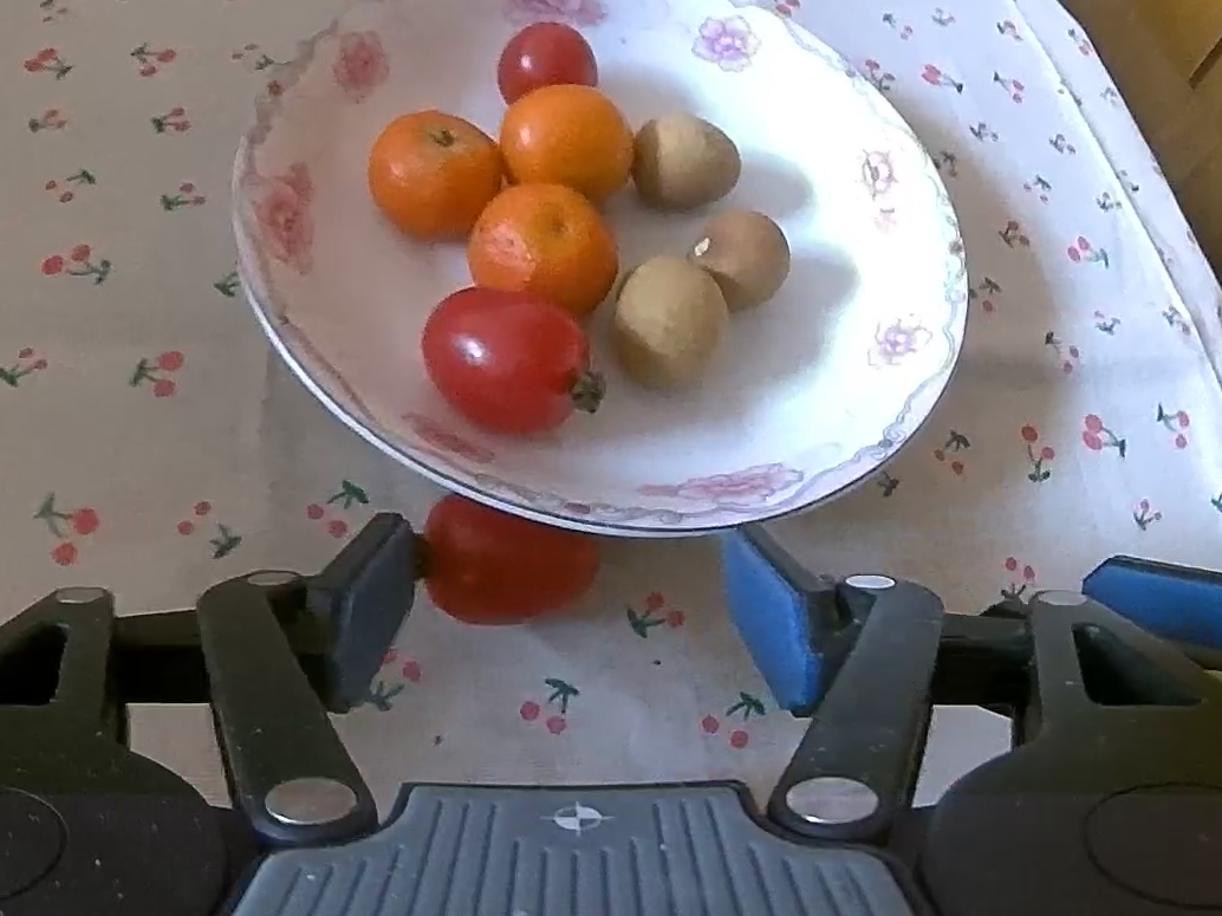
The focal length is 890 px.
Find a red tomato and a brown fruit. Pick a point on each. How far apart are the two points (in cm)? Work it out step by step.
Red tomato: pixel (509, 361), depth ≈ 17.6 cm
Brown fruit: pixel (740, 248), depth ≈ 20.9 cm
Difference in the image plane ≈ 5.8 cm
Depth difference = 20.9 − 17.6 = 3.3 cm
Straight-line distance = √(difference in the image plane² + depth difference²) = √(5.8² + 3.3²) = 6.7 cm
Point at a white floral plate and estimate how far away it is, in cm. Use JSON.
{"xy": [825, 376], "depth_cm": 21.3}
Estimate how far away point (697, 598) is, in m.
0.191
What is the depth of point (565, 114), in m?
0.213
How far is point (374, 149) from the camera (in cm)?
21.0
